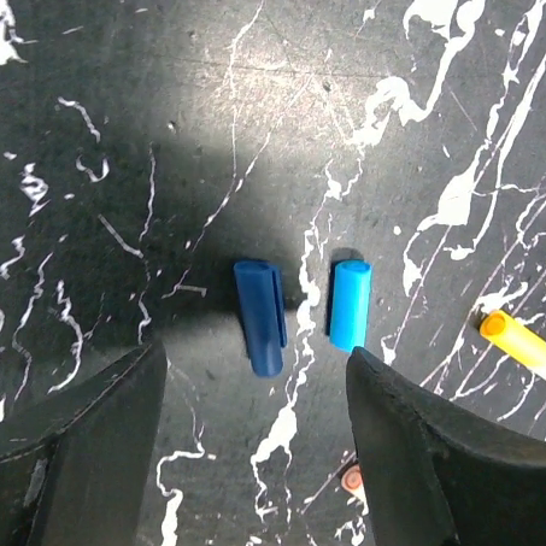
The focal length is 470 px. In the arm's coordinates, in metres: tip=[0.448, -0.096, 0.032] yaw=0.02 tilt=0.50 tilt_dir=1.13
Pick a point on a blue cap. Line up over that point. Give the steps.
Blue cap: pixel (258, 277)
Going straight down, the gripper lands at: (247, 339)
Offset right in the picture ≈ 0.002 m
Offset up in the picture ≈ 0.022 m
Picture right, in the arm's axes = (cos(yaw), sin(yaw)) = (cos(0.02), sin(0.02)) = (1.000, 0.020)
Picture up, in the arm's axes = (-sin(yaw), cos(yaw)) = (-0.020, 1.000)
Move = offset right × picture right + offset up × picture up = 0.002 × (1.000, 0.020) + 0.022 × (-0.020, 1.000) = (0.002, 0.022) m
Goal = tip + move = (0.448, -0.096) + (0.002, 0.022) = (0.450, -0.074) m
Distance to move = √(0.002² + 0.022²) = 0.022 m
Already lined up (within 0.02 m)? 0.022 ≥ 0.02, so no
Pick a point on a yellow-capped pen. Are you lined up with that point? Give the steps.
Yellow-capped pen: pixel (499, 328)
Going straight down, the gripper lands at: (247, 339)
Offset right in the picture ≈ 0.099 m
Offset up in the picture ≈ -0.009 m (as if seen from straight overhead; perspective puts the point's pixel above the landing spot)
Picture right, in the arm's axes = (cos(yaw), sin(yaw)) = (cos(0.02), sin(0.02)) = (1.000, 0.020)
Picture up, in the arm's axes = (-sin(yaw), cos(yaw)) = (-0.020, 1.000)
Move = offset right × picture right + offset up × picture up = 0.099 × (1.000, 0.020) + (-0.009) × (-0.020, 1.000) = (0.099, -0.007) m
Goal = tip + move = (0.448, -0.096) + (0.099, -0.007) = (0.547, -0.103) m
Distance to move = √(0.099² + (-0.007)²) = 0.099 m
Lined up (within 0.02 m)? 0.099 ≥ 0.02, so no
